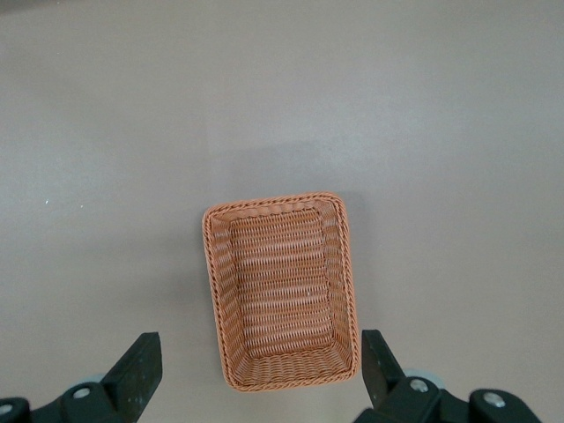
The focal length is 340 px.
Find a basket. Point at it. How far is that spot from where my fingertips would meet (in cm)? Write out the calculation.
Where the fingertips would meet: pixel (261, 337), depth ~ 16.4 cm
Basket: pixel (278, 251), depth ~ 64.1 cm
Forward = object depth - fingertip depth = 64.1 - 16.4 = 47.7 cm
Right of the fingertips ~ 0.1 cm
Down from the fingertips ~ 1.3 cm
Total distance = sqrt(forward**2 + right**2 + down**2) = sqrt(47.7**2 + 0.1**2 + 1.3**2) = 47.7 cm
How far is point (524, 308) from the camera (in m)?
0.644
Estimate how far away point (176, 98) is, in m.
0.617
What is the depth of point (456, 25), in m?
0.598
